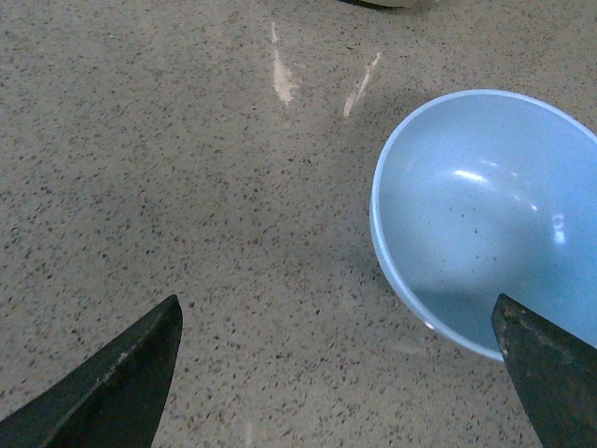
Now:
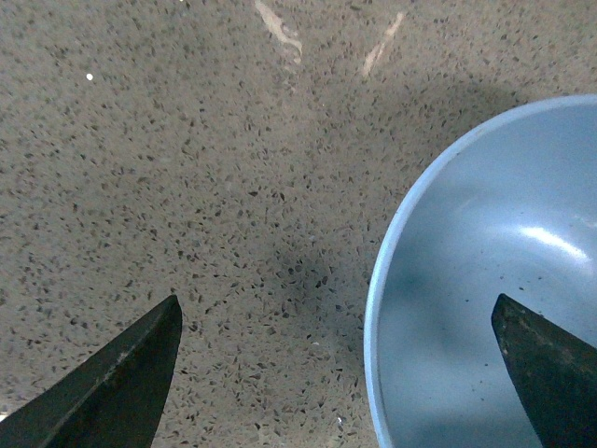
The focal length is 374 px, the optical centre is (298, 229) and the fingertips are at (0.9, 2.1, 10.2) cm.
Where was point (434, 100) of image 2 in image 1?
[402, 104]
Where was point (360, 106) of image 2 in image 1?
[356, 107]
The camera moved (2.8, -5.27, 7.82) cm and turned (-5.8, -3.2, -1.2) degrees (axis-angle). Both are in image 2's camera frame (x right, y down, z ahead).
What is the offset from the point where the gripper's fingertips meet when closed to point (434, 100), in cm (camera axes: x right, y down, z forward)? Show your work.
Same point in image 1: (402, 104)
Lens distortion: small
Corrected for the turn = (402, 104) rotated by (5.8, 3.2, 1.2) degrees = (433, 60)
Parallax in y = 60 − 100 = -40 px
Pixels from centre = 60 − 229 = -169 px
Depth = (focal length × move down − pixels from centre × move ahead) / parallax = (374 × (-5.27) − (-169) × 7.82) / (-40) = (-1970.98 − (-1321.58)) / (-40) = -649.4 / (-40) = 16.2 cm
Right of the camera = (x − centre x) × depth / focal length = (434 − 298) × 16.2 / 374 = 5.9 cm
Down from the camera = (y − centre y) × depth / focal length = (100 − 229) × 16.2 / 374 = -5.6 cm
From the fingertips = (right, down, depth) − fingertips = (5.9, -5.6, 16.2) − (0.9, 2.1, 10.2) = (5.0, -7.7, 6.0) cm
Between the fingers? no
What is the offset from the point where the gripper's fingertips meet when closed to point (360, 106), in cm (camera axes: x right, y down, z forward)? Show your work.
Same point in image 1: (356, 107)
Lens distortion: small
Corrected for the turn = (356, 107) rotated by (5.8, 3.2, 1.2) degrees = (383, 63)
Parallax in y = 63 − 106 = -43 px
Pixels from centre = 63 − 229 = -166 px
Depth = (focal length × move down − pixels from centre × move ahead) / parallax = (374 × (-5.27) − (-166) × 7.82) / (-43) = (-1970.98 − (-1298.12)) / (-43) = -672.86 / (-43) = 15.6 cm
Right of the camera = (x − centre x) × depth / focal length = (360 − 298) × 15.6 / 374 = 2.6 cm
Down from the camera = (y − centre y) × depth / focal length = (106 − 229) × 15.6 / 374 = -5.1 cm
From the fingertips = (right, down, depth) − fingertips = (2.6, -5.1, 15.6) − (0.9, 2.1, 10.2) = (1.7, -7.2, 5.4) cm
Between the fingers? no
